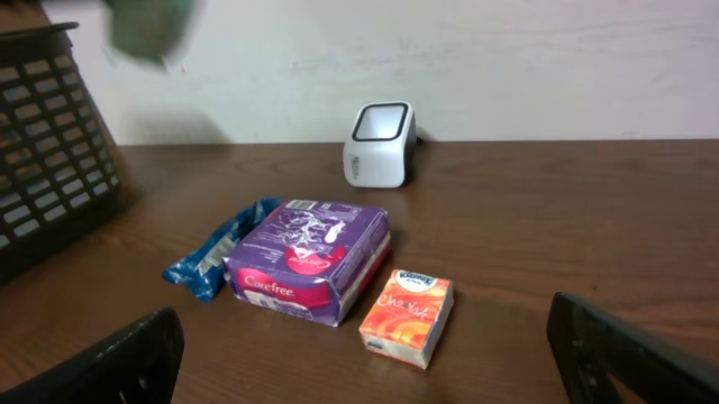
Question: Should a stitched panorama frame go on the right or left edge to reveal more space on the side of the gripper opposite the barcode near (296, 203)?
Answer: Right

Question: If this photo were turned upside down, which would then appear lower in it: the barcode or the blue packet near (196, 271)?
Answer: The barcode

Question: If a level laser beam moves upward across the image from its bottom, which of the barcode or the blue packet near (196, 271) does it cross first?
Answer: The blue packet

